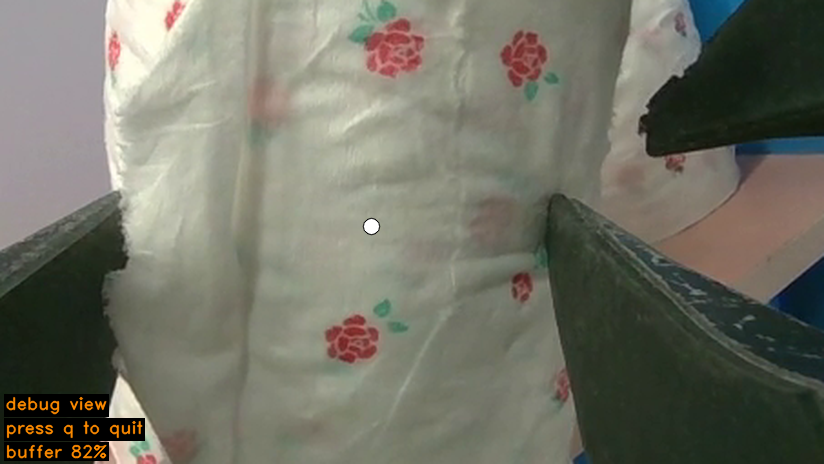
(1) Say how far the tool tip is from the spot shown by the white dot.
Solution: 18 millimetres
